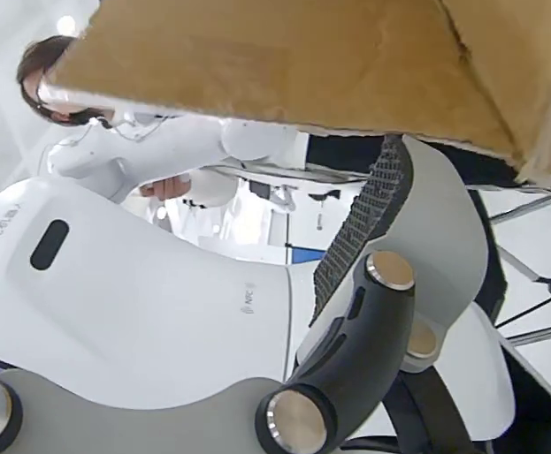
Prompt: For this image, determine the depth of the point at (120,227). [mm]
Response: 511 mm

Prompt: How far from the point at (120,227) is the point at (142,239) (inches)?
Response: 1.2 in

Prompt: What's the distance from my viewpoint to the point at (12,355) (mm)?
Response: 391 mm

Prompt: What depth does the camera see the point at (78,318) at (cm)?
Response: 42.4 cm

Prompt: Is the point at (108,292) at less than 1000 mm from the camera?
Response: Yes

